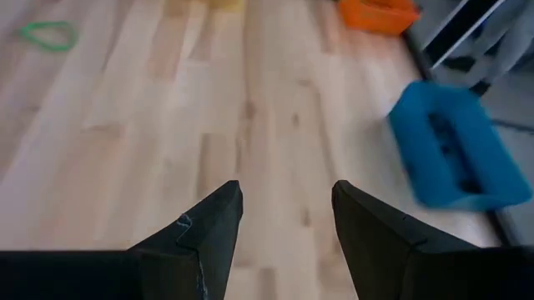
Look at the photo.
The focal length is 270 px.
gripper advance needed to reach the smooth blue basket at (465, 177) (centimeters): 27.1
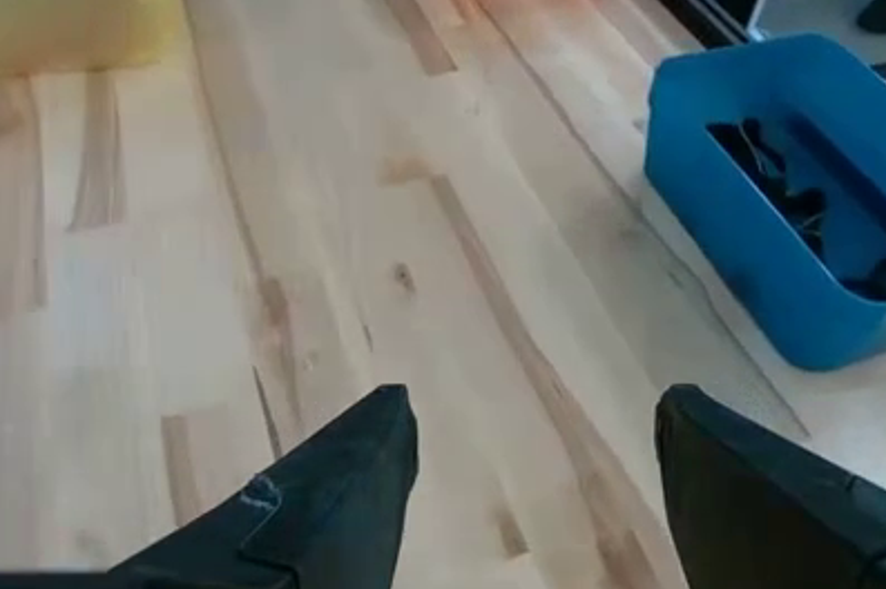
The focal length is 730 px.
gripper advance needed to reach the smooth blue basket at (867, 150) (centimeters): 32.9
